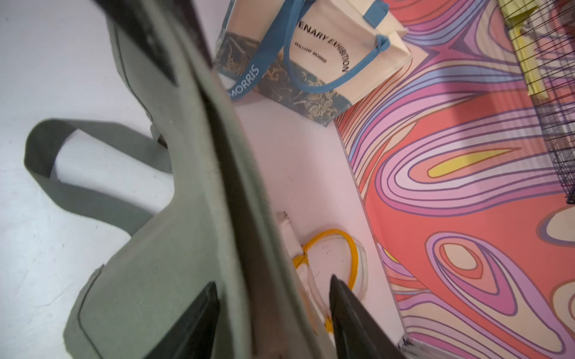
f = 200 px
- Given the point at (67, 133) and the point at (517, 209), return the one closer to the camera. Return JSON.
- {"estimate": "point at (67, 133)"}
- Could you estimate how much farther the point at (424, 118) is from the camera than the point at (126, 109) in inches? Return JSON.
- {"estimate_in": 5.3}
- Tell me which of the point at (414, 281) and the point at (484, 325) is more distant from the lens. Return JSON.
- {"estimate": "point at (414, 281)"}
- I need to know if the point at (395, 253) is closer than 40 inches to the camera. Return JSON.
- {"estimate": true}
